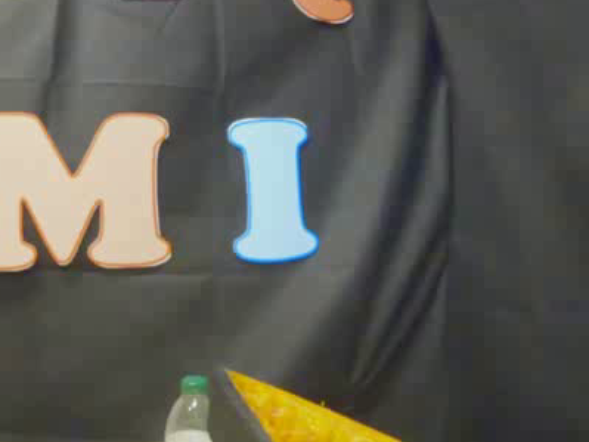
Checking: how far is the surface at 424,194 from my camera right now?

108.6 centimeters or so.

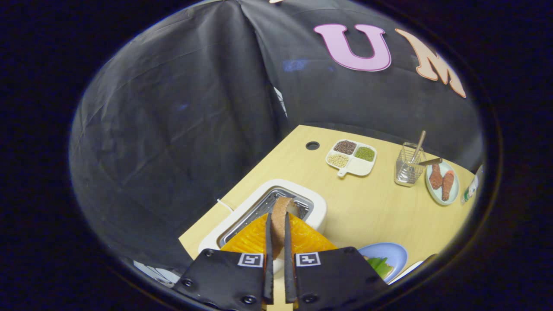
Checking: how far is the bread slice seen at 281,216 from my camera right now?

13.3 centimeters or so.

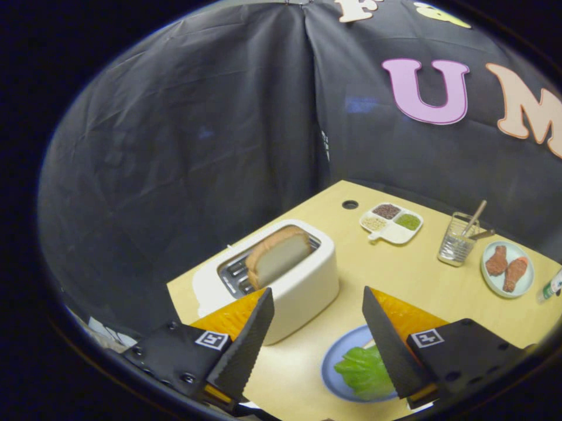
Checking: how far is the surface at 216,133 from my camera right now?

59.1 centimeters or so.

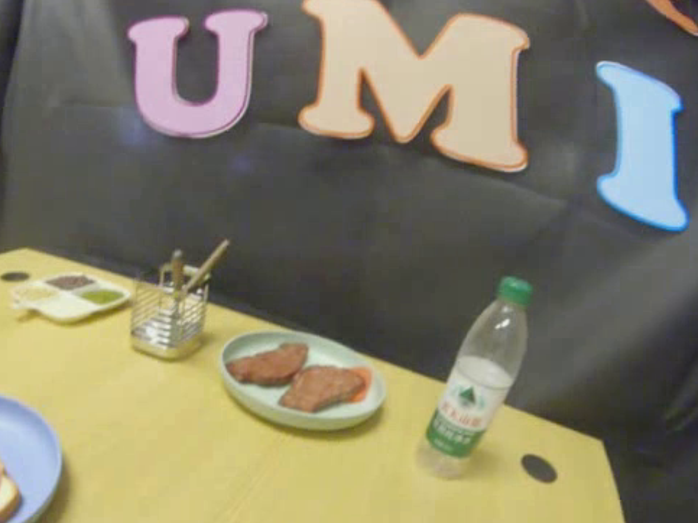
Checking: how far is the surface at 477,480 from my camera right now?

45.9 centimeters or so.

